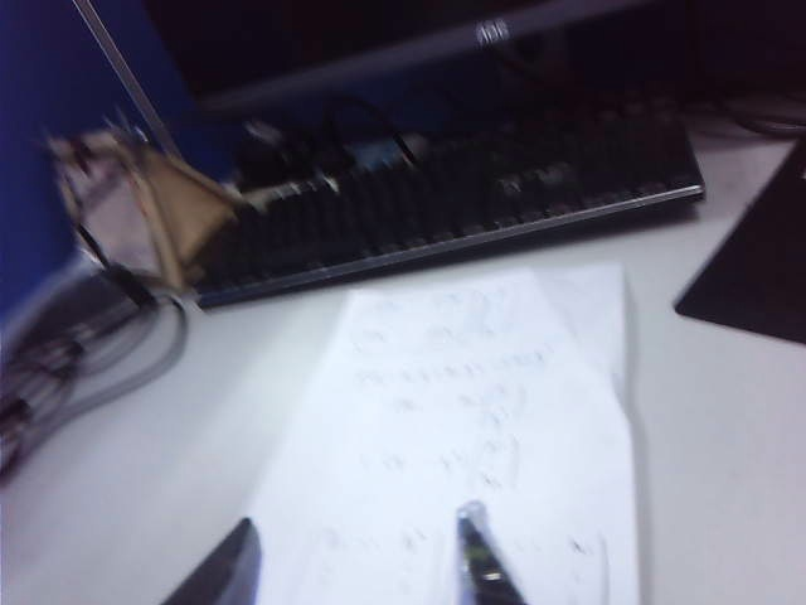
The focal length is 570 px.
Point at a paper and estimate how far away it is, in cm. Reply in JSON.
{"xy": [457, 393], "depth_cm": 34.6}
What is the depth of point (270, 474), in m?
0.35
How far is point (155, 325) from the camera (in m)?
0.56
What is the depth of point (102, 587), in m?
0.32
